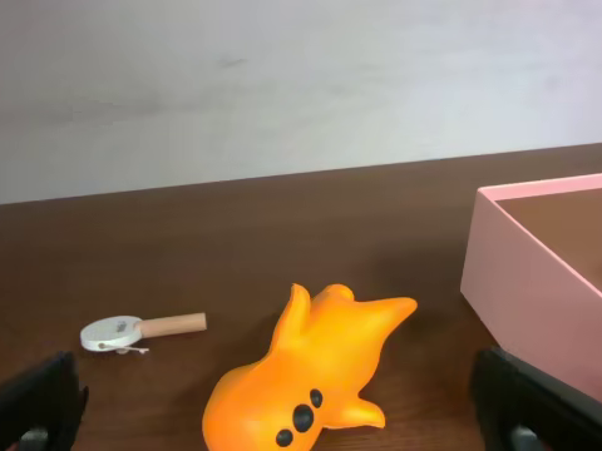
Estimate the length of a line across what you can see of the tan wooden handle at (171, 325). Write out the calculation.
Real size ≈ 5.5 cm
Opposite edges: (140, 329), (206, 321)
Apparent size = √((206 − 140)² + (329 − 321)²) = 66 px
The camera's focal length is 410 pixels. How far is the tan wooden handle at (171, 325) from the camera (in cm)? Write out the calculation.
Distance from the camera = focal length × real size / apparent size = 410 × 5.5 / 66 = 34.2 cm
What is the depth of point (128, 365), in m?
0.323
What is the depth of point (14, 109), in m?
0.559
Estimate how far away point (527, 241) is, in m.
0.259
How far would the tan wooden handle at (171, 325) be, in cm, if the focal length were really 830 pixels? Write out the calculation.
Distance from the camera = focal length × real size / apparent size = 830 × 5.5 / 66 = 69.2 cm
